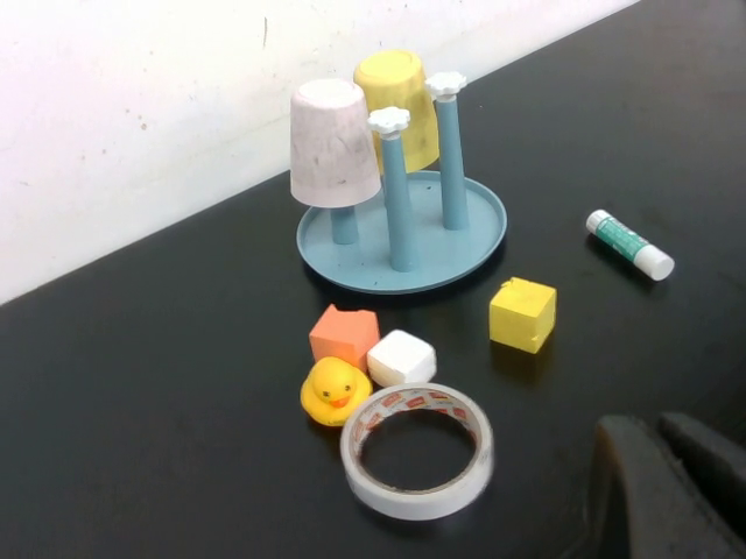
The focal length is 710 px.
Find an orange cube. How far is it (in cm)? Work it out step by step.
Location: (345, 334)
Opposite edges: (313, 329), (377, 343)
Span in pixels = sqrt((377 - 313)^2 + (343 - 329)^2) = 66 px
Real span: about 4.7 cm
Distance from the camera = focal length * real span / span in pixels = 710 * 4.7 / 66 = 50.6 cm
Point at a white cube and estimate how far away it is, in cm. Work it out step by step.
Location: (400, 360)
Opposite edges: (367, 361), (435, 352)
Span in pixels = sqrt((435 - 367)^2 + (361 - 352)^2) = 69 px
Real span: about 4.8 cm
Distance from the camera = focal length * real span / span in pixels = 710 * 4.8 / 69 = 49.4 cm
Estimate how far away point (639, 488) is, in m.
0.089
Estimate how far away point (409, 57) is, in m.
0.614
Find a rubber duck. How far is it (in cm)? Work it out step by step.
Location: (335, 387)
Opposite edges: (310, 415), (354, 366)
Span in pixels = sqrt((354 - 310)^2 + (415 - 366)^2) = 66 px
Real span: about 4.4 cm
Distance from the camera = focal length * real span / span in pixels = 710 * 4.4 / 66 = 47.3 cm
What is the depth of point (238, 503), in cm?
43.6
